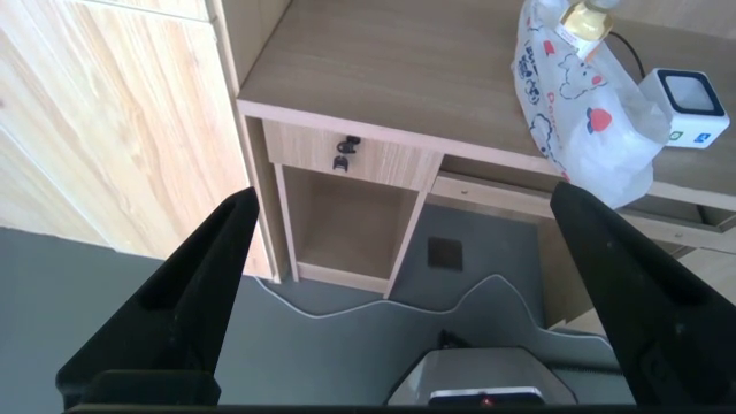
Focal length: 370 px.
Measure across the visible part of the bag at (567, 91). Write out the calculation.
Actual size ≈ 29.0 cm
Edges: (517, 32), (649, 188)
Size in pixels = sqrt((649 - 517)^2 + (188 - 32)^2) = 204 px
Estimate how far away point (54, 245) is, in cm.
108.5
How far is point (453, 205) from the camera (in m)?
1.30
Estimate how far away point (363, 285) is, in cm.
106.6
